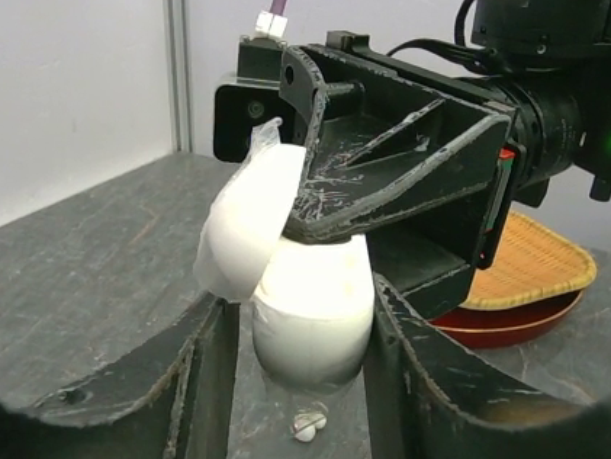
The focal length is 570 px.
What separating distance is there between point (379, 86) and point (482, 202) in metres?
0.055

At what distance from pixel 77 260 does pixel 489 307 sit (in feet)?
1.448

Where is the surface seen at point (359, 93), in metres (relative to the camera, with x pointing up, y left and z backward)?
(0.050, -0.020, -0.208)

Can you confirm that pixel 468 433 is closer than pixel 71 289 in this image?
Yes

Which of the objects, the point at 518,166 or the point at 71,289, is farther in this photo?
the point at 71,289

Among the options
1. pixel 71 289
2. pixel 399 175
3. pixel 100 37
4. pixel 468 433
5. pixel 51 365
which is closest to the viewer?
pixel 468 433

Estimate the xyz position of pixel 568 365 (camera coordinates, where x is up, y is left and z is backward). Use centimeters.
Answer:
(-12.1, -23.3, -50.4)

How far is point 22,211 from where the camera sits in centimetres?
75.0

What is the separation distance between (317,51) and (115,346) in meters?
0.373

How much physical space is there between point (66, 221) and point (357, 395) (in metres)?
0.457

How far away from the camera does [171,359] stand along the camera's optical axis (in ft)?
0.303

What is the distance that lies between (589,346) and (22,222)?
2.162 ft

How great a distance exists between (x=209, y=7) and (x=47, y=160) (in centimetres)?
34.5

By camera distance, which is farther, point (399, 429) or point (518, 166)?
point (518, 166)

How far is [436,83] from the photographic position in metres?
0.202

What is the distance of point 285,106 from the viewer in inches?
10.85

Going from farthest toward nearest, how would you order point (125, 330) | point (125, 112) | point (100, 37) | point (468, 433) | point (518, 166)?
point (125, 112), point (100, 37), point (125, 330), point (518, 166), point (468, 433)

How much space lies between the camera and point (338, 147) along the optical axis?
0.183 m

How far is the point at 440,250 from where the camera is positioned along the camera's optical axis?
0.199 metres

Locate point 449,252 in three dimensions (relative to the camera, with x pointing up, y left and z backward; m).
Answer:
(-0.008, -0.050, -0.199)

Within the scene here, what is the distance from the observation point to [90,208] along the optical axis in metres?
0.755

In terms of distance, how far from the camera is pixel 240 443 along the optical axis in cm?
41.5

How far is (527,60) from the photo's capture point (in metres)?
0.249
